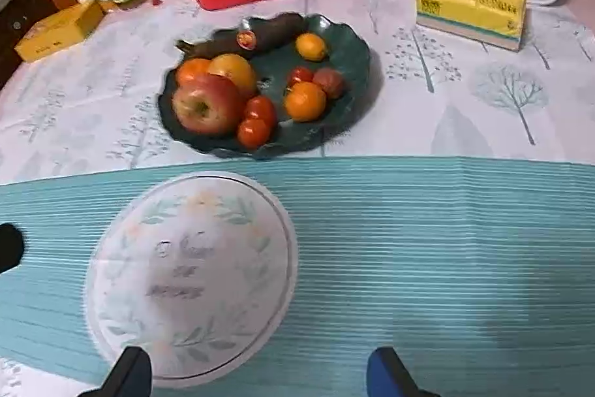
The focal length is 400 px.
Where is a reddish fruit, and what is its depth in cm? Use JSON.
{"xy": [208, 106], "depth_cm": 35.2}
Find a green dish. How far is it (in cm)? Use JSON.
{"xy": [349, 53], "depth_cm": 39.4}
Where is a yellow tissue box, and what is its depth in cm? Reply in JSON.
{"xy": [66, 27], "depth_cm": 60.9}
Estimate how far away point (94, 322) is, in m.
0.338
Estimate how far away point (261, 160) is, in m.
0.371
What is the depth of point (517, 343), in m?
0.237
